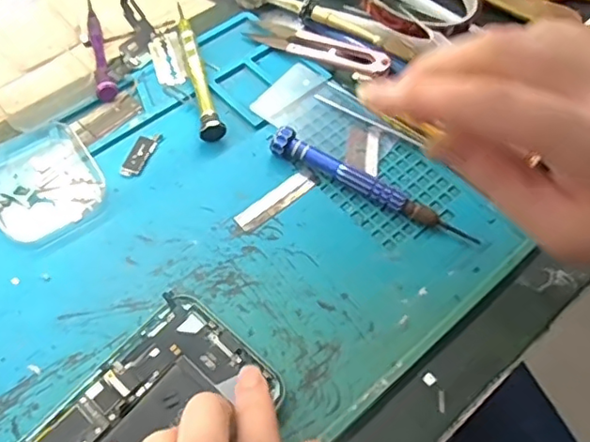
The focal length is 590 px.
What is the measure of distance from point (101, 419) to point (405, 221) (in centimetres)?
19.1

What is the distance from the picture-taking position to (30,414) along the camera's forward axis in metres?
0.269

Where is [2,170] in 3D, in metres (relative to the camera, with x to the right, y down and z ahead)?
(-0.174, -0.030, 0.327)

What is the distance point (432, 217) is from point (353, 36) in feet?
0.486

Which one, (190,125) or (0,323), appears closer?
(0,323)

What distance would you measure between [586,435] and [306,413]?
102.4 centimetres

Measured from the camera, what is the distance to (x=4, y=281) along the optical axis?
29.8 cm

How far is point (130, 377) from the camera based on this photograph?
27.8 centimetres

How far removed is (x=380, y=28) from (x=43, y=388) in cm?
30.8

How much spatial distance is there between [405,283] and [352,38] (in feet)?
0.597

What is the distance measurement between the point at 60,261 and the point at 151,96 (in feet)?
0.418

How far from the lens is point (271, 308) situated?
311 millimetres

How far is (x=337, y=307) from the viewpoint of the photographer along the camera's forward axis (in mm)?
316

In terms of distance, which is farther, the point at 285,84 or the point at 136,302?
the point at 285,84

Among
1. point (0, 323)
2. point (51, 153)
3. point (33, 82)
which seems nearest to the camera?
point (0, 323)

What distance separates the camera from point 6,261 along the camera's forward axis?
11.95 inches

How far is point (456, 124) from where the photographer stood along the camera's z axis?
225 millimetres

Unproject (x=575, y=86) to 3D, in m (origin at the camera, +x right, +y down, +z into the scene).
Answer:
(0.097, -0.048, 0.221)

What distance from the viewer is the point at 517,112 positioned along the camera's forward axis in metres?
0.215

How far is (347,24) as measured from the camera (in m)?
0.412

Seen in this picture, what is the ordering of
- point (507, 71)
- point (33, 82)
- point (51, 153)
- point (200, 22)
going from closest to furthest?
point (507, 71)
point (51, 153)
point (33, 82)
point (200, 22)

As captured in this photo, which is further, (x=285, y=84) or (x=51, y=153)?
(x=285, y=84)

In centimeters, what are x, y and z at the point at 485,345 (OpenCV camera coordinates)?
(9.1, 6.0, 31.3)
